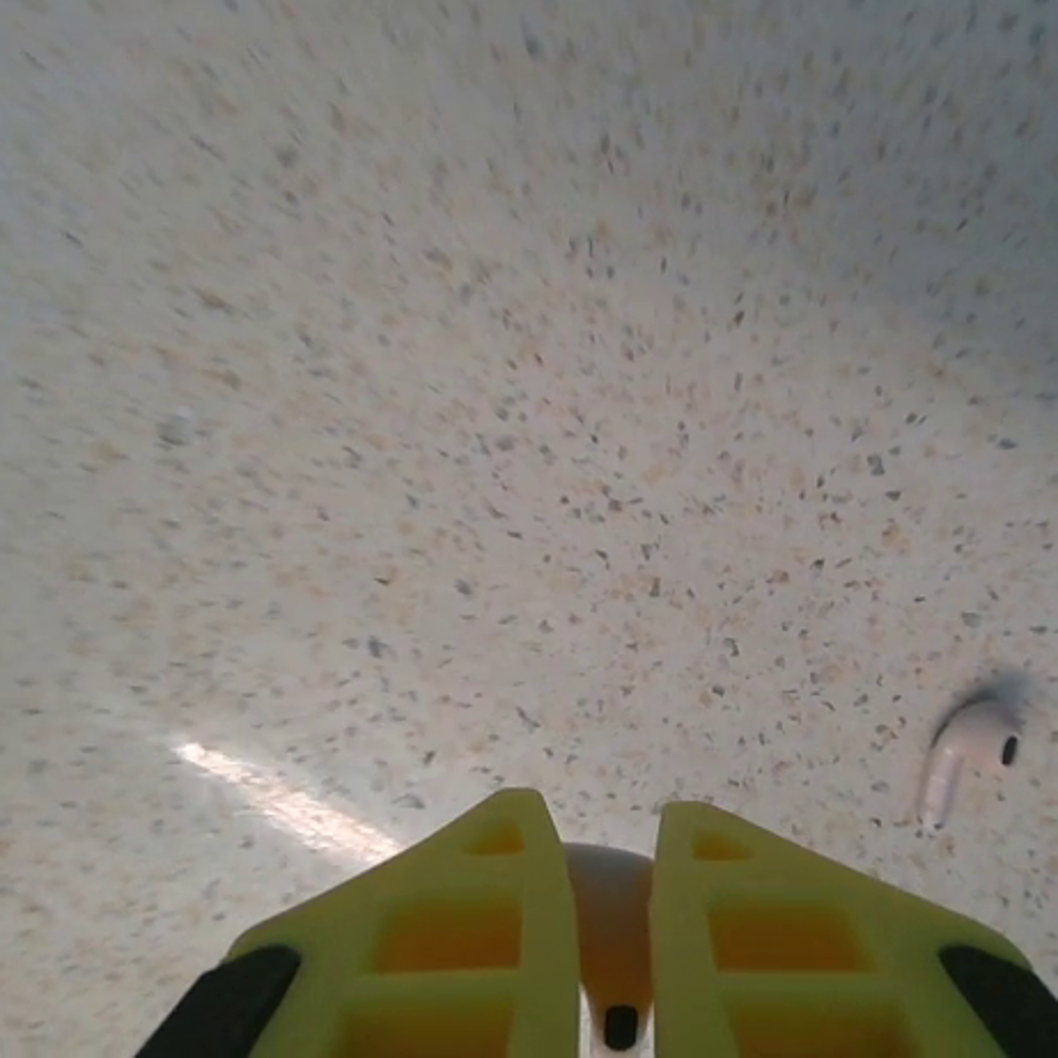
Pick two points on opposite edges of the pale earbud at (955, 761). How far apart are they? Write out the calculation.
True size ≈ 2.6 cm
Edge pixels: (921, 793), (1010, 713)
Size in pixels = √((1010 − 921)² + (793 − 713)²) = 120 px
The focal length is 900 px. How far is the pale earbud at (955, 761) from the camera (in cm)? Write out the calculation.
Distance = focal length × true size ÷ size in pixels = 900 × 2.6 ÷ 120 = 19.5 cm
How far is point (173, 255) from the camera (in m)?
0.216
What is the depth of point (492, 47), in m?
0.204
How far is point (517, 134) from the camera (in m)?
0.204
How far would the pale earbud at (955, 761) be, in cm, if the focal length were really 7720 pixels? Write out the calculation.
Distance = focal length × true size ÷ size in pixels = 7720 × 2.6 ÷ 120 = 167.3 cm
